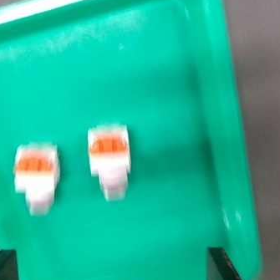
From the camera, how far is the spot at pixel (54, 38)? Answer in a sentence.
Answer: The camera is 29.8 centimeters from the spot at pixel (54, 38).
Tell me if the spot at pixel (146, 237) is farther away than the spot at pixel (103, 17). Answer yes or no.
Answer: Yes.
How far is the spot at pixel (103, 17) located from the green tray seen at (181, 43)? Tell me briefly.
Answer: Best guess: 7.4 centimeters.
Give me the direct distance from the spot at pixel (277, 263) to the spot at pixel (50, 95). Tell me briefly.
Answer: Straight line: 31.8 centimeters.
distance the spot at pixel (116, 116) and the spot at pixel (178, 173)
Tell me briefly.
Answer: ~8.8 centimeters
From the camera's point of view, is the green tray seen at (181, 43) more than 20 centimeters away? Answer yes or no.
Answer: Yes.
